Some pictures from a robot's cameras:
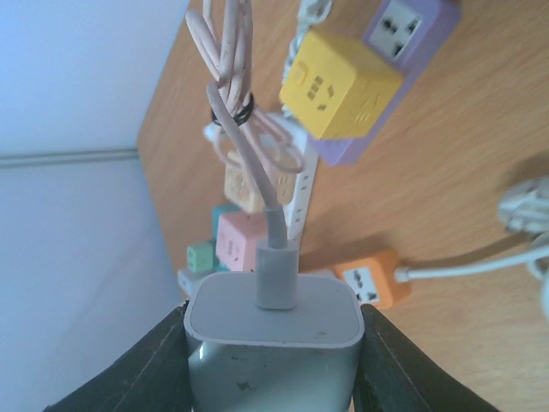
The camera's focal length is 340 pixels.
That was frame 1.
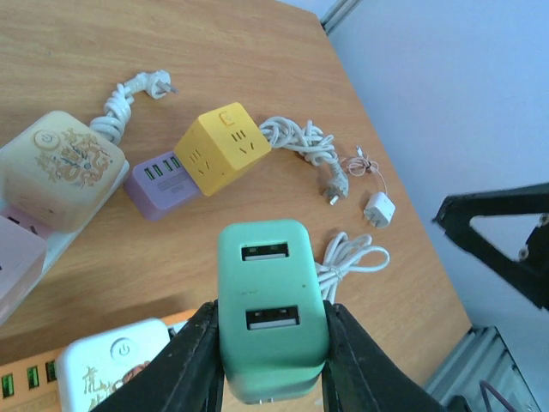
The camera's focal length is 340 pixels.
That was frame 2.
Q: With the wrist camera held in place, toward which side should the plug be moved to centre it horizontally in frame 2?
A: left
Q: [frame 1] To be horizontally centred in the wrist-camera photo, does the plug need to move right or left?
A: left
